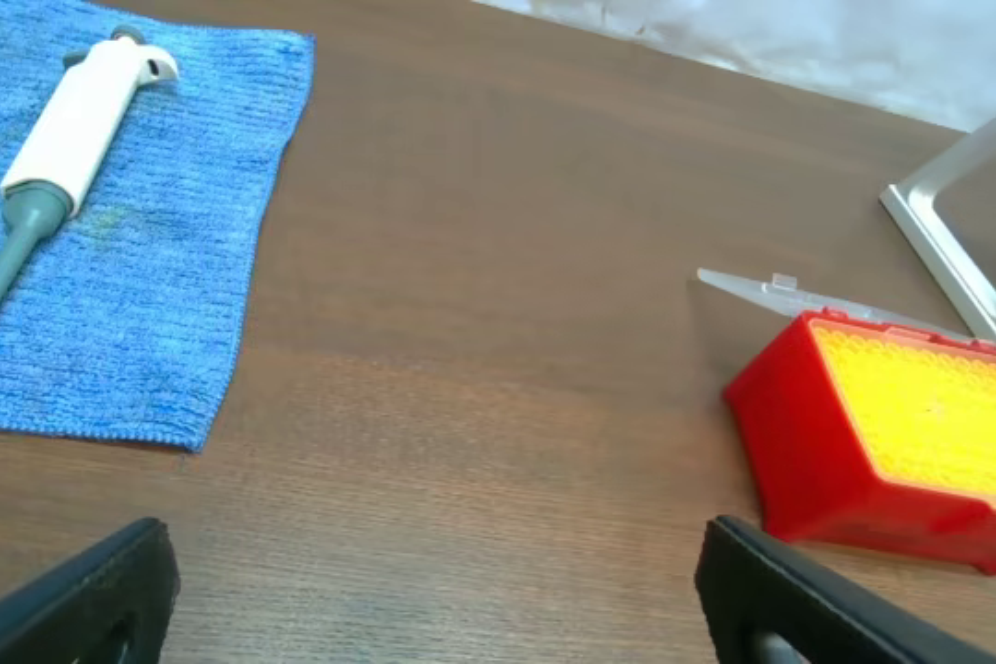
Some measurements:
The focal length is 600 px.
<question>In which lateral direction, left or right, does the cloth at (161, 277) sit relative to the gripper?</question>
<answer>Should be left.</answer>
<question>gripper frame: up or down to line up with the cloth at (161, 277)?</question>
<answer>Shift down.</answer>
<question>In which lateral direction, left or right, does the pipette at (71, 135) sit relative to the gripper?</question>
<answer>Should be left.</answer>
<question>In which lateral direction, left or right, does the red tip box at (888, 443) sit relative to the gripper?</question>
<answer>Should be right.</answer>
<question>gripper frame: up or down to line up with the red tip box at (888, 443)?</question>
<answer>It's down in the gripper's frame.</answer>
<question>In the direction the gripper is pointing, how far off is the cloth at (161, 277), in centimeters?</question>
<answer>17.1 centimeters more.</answer>
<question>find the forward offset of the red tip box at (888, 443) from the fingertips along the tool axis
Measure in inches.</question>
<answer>4.9 inches.</answer>
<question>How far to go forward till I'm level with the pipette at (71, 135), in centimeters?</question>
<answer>Roughly 21.1 centimeters ahead of the tips.</answer>
